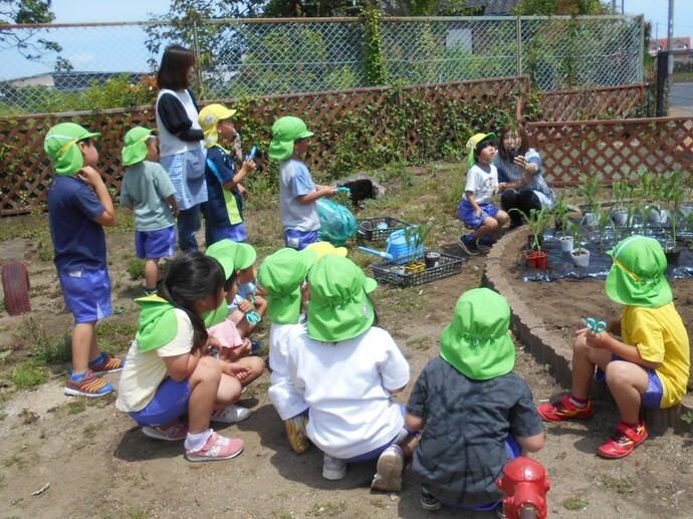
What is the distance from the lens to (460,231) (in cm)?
692

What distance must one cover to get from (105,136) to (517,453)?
24.4 feet

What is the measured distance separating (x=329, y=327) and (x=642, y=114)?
11.5m

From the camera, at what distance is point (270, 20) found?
32.6 feet

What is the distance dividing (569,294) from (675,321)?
1.61 m

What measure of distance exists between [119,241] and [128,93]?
7.48 feet

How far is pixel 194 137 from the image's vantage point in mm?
5156

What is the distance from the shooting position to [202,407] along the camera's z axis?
328cm

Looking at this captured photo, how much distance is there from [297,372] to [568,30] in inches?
442

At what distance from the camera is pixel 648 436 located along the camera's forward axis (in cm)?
319

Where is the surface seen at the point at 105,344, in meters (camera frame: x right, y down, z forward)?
(-1.67, 0.59, 4.87)

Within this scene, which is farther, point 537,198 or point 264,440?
point 537,198

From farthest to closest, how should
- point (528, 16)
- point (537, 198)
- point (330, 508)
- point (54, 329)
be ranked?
point (528, 16)
point (537, 198)
point (54, 329)
point (330, 508)

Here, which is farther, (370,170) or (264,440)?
(370,170)

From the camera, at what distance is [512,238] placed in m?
5.91

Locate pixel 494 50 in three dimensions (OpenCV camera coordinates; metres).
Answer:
(2.51, -3.53, 11.84)

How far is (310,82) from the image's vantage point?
409 inches

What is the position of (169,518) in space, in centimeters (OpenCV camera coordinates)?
(-74, 108, 292)

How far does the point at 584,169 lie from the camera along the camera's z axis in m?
8.77

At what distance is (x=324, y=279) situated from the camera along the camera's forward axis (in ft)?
9.44

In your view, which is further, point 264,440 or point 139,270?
point 139,270

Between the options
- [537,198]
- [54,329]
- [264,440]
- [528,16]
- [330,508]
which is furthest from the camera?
[528,16]

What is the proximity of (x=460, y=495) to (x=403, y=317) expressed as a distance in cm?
231
